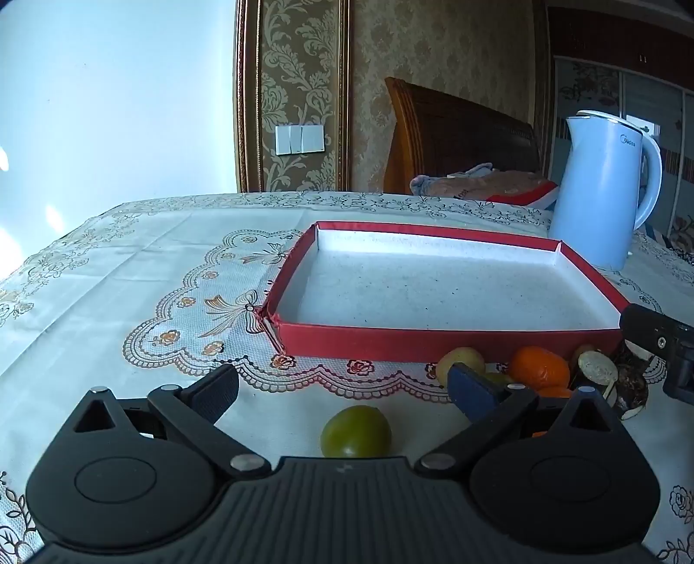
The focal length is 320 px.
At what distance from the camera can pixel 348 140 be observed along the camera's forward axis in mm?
1060

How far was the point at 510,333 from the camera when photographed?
0.192 metres

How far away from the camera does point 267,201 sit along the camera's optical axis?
1.930 feet

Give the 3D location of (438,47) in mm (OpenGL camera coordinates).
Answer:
(464, 1175, -1214)

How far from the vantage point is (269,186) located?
3.072 feet

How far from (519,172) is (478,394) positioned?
195.2 centimetres

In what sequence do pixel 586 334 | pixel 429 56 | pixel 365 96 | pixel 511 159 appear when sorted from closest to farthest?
1. pixel 586 334
2. pixel 365 96
3. pixel 429 56
4. pixel 511 159

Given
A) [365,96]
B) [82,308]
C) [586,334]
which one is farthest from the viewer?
[365,96]

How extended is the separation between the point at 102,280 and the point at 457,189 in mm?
1095

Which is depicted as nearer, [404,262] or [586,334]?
[586,334]

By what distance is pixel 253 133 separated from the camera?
0.825 meters

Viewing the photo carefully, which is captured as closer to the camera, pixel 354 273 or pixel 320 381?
pixel 320 381

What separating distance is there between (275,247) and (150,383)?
0.237 metres

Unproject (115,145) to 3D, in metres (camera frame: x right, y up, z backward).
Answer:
(-0.611, 0.383, -0.650)

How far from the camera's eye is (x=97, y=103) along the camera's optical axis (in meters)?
0.563

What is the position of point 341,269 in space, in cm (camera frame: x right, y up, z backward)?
(-0.2, 2.0, -33.5)

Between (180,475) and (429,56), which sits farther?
(429,56)

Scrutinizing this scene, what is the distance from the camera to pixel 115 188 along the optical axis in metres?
0.703

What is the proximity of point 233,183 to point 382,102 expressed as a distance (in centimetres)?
70.2

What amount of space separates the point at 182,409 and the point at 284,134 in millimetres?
961

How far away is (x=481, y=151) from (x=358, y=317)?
167.7 centimetres

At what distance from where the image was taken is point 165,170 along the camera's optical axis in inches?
30.07

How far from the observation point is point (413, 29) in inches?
42.58
